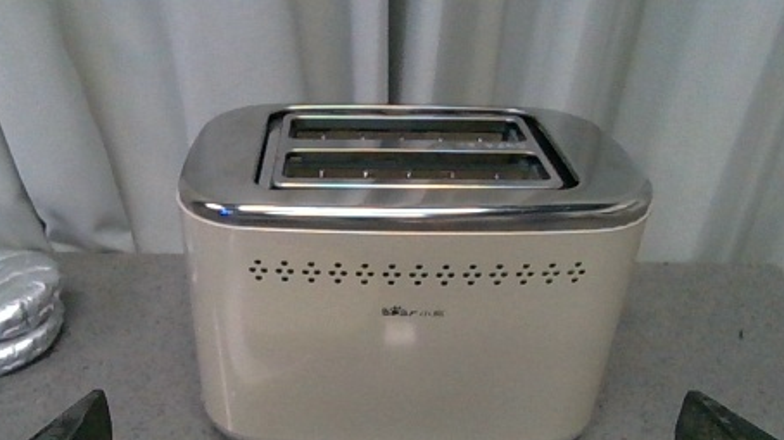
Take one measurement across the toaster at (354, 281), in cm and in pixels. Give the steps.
Actual span ≈ 23.4 cm
Endpoints: (189, 281), (627, 281)
Span in the image = 627 - 189 = 438 px
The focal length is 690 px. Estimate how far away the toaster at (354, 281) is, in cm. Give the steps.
Depth = focal length × actual span / span in the image = 690 × 23.4 / 438 = 36.9 cm
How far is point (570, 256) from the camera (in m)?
0.342
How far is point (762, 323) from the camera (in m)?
0.558
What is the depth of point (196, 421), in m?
0.464
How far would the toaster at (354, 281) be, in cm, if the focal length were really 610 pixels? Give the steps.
Depth = focal length × actual span / span in the image = 610 × 23.4 / 438 = 32.6 cm
